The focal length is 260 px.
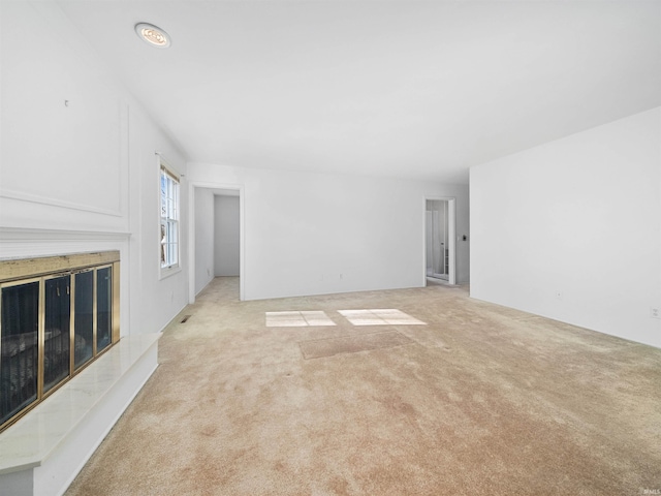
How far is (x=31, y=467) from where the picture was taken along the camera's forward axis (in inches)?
38.5

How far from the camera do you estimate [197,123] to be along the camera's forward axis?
3.05 m

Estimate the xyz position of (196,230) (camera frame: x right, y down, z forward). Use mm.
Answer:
(-2978, -379, 5809)

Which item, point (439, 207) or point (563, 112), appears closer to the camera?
point (563, 112)

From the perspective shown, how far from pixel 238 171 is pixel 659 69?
5121mm

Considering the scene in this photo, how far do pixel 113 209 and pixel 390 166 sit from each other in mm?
4241

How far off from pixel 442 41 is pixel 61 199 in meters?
2.59

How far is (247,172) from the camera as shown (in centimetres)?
485

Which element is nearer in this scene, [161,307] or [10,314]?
[10,314]

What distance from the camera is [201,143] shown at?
12.1 feet

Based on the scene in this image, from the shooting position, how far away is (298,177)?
17.0 feet

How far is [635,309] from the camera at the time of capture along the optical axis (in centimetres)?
292

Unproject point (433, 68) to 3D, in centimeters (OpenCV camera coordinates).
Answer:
(80, -140, 204)

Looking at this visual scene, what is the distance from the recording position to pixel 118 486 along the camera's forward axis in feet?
3.90

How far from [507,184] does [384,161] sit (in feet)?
6.75

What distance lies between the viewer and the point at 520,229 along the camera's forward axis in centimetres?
417

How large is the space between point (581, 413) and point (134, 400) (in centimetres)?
300

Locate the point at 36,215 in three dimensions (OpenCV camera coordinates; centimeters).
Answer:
(-153, -17, 135)

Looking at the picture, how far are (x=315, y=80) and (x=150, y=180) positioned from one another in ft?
6.91

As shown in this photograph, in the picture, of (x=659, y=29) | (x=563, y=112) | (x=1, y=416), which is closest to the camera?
(x=1, y=416)

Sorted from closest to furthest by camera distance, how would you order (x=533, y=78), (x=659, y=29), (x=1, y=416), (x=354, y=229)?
(x=1, y=416), (x=659, y=29), (x=533, y=78), (x=354, y=229)

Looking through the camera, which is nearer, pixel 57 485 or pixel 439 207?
pixel 57 485

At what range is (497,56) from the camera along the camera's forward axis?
189cm
